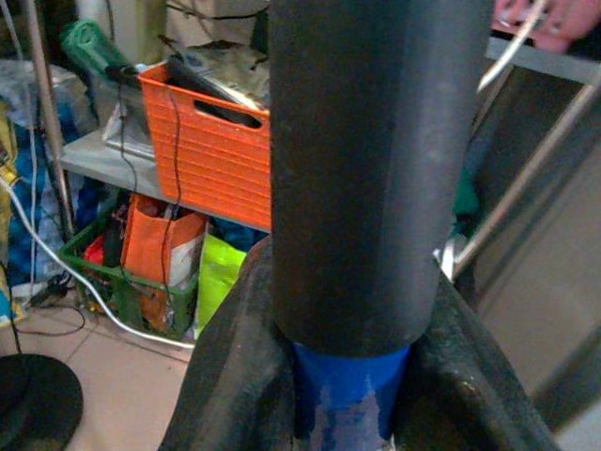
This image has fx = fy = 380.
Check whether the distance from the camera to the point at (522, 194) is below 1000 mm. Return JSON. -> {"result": true}
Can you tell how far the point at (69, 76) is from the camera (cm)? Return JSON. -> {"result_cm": 80.2}
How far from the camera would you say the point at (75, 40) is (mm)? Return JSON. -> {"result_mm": 648}
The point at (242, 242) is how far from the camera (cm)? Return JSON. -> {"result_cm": 79.4}
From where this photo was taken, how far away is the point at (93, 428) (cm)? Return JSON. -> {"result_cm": 80.6}
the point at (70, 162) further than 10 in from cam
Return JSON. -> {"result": true}
